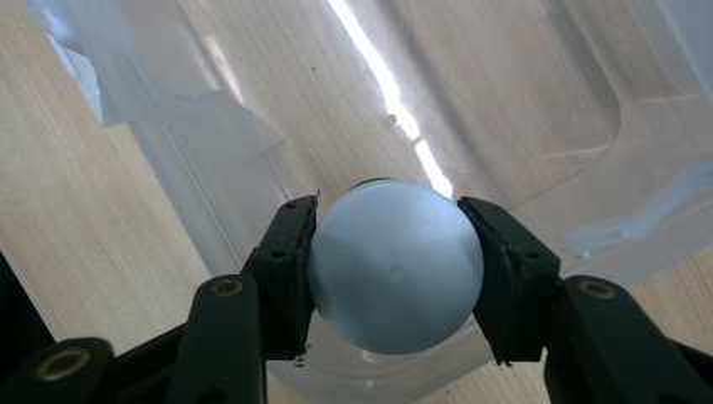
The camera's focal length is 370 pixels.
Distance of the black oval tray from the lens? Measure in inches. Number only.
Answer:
Not visible
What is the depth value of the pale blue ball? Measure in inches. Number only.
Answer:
3.1
